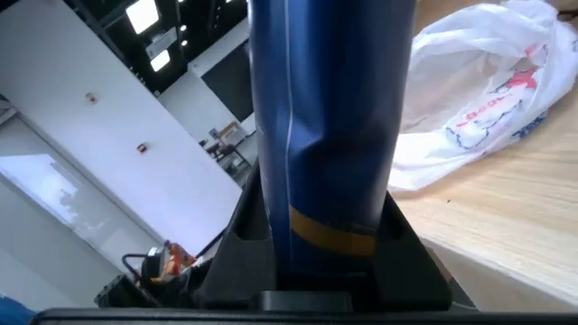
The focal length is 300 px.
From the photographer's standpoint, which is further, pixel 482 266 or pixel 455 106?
pixel 455 106

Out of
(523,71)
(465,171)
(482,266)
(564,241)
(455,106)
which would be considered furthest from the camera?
(455,106)

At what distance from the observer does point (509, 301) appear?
269 millimetres

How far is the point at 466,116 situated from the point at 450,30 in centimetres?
15.1

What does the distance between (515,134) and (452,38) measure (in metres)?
0.226

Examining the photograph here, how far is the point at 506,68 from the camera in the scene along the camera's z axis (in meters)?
0.475

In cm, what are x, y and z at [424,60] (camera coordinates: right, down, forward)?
(25.2, -18.9, 54.0)

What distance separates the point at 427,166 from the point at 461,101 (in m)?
0.197

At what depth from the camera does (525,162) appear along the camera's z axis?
0.320m

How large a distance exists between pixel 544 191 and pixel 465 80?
32.9 centimetres

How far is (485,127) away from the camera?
0.352m

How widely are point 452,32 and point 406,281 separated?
54.6 centimetres

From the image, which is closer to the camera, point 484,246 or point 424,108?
point 484,246

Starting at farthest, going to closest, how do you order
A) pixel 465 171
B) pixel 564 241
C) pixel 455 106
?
pixel 455 106 > pixel 465 171 > pixel 564 241

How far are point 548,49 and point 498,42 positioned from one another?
11.0 centimetres

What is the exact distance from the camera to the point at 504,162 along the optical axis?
339 mm

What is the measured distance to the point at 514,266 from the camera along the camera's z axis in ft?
0.821

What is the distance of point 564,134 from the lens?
31.2 cm

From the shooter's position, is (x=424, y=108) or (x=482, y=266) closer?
(x=482, y=266)

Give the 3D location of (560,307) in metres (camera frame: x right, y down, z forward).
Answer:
(0.199, 0.105, 0.216)

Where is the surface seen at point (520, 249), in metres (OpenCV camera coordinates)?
(0.204, 0.075, 0.257)

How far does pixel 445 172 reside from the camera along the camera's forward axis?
370mm

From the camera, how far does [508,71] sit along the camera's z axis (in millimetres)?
466
